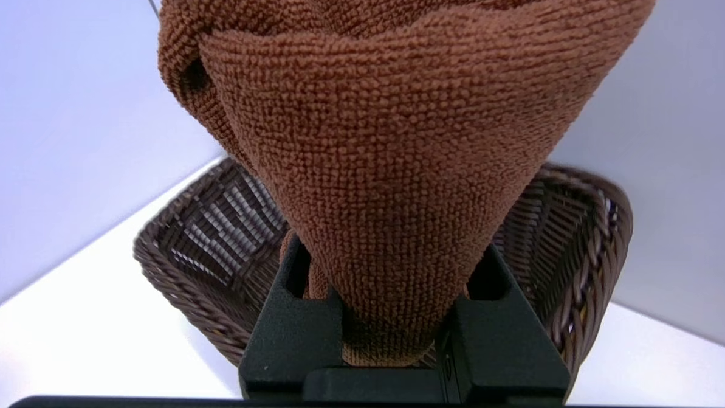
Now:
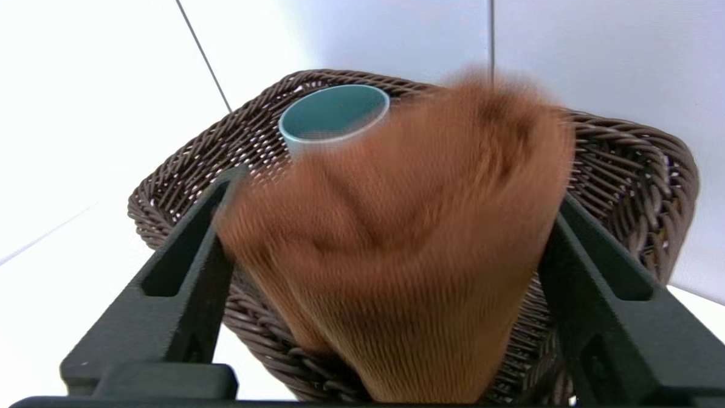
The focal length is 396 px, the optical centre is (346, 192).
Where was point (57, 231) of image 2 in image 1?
[59, 268]
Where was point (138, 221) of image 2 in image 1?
[145, 263]
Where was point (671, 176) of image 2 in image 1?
[611, 218]
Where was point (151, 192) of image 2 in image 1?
[156, 234]
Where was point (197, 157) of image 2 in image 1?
[197, 199]
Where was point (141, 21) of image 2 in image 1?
[140, 67]
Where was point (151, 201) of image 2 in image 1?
[154, 243]
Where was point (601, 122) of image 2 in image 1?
[558, 168]
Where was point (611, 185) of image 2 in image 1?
[565, 224]
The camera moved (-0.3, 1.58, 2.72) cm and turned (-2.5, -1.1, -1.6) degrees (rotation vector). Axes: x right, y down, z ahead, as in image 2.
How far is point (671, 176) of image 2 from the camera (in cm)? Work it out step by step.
Match in image 1: (611, 218)
Lens distortion: small
Without the rotation = (611, 218) rotated by (2.5, 1.1, 1.6) degrees = (621, 208)
Parallax in x = 621 − 671 = -50 px
Pixels from centre = 621 − 346 = 275 px
Depth = (focal length × move right − pixels from centre × move ahead) / parallax = (396 × (-0.3) − 275 × 2.72) / (-50) = (-118.8 − 748) / (-50) = -866.8 / (-50) = 17.3 cm
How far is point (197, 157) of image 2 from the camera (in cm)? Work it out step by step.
Match in image 1: (197, 199)
Lens distortion: small
Without the rotation = (197, 199) rotated by (2.5, 1.1, 1.6) degrees = (206, 178)
Parallax in y = 178 − 157 = 21 px
Pixels from centre = 178 − 192 = -14 px
Depth = (focal length × move down − pixels from centre × move ahead) / parallax = (396 × 1.58 − (-14) × 2.72) / 21 = (625.68 − (-38.08)) / 21 = 663.76 / 21 = 31.6 cm
